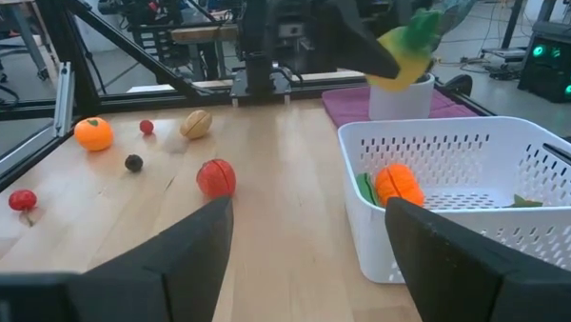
Depth comparison between the spot at pixel x=117, y=206 and the spot at pixel x=568, y=27: which is farther?
A) the spot at pixel x=117, y=206 B) the spot at pixel x=568, y=27
B)
distance from the spot at pixel x=486, y=278 to the spot at pixel x=546, y=202?
A) 0.123m B) 0.189m C) 0.080m D) 0.292m
D)
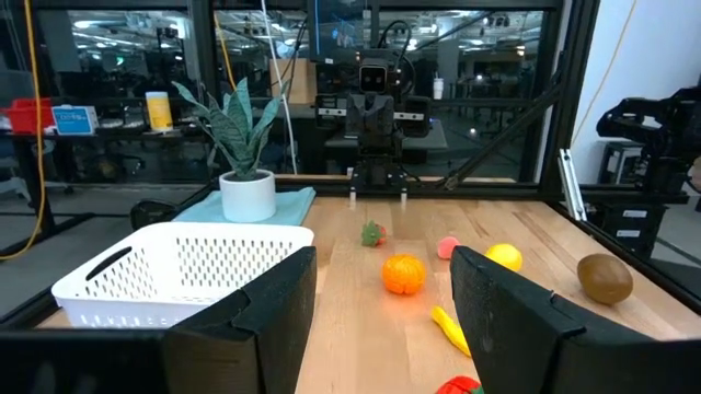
Depth comparison between the spot at pixel x=378, y=94 and the spot at pixel x=177, y=297: which is farther?
A) the spot at pixel x=378, y=94 B) the spot at pixel x=177, y=297
A)
distance from the spot at pixel x=177, y=297 to the spot at pixel x=275, y=285?
A) 0.391m B) 0.185m
A)
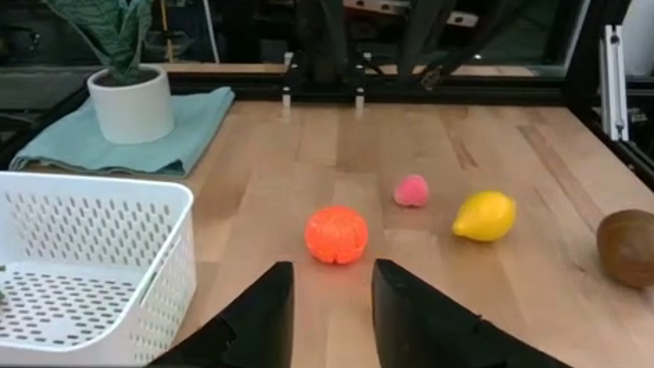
Depth comparison between the spot at pixel x=518, y=193 and the spot at pixel x=640, y=92: which is farther?
A) the spot at pixel x=518, y=193 B) the spot at pixel x=640, y=92
B)
distance from the spot at pixel x=518, y=193 to the spot at pixel x=589, y=218?
A) 0.067m B) 0.114m
A)
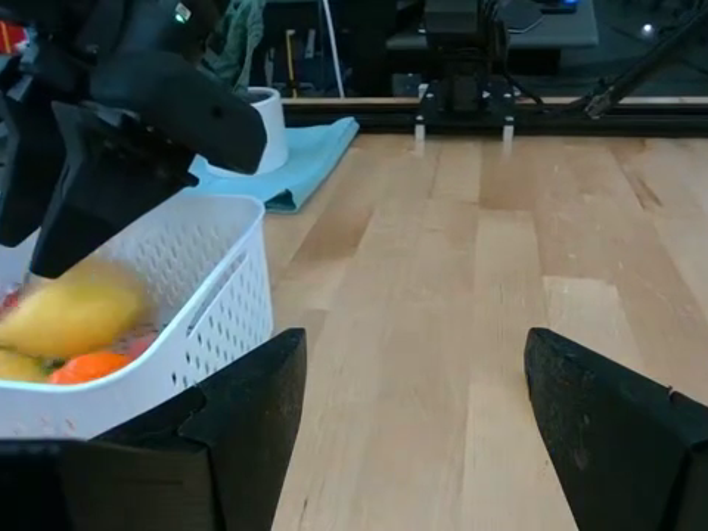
Depth comparison between the spot at pixel x=109, y=403 and the spot at pixel x=310, y=214: which is farther?
A) the spot at pixel x=109, y=403 B) the spot at pixel x=310, y=214
B)
distance from the spot at pixel x=360, y=173 to the spot at pixel x=345, y=105?
A) 0.206m B) 0.973m C) 0.447m
A)
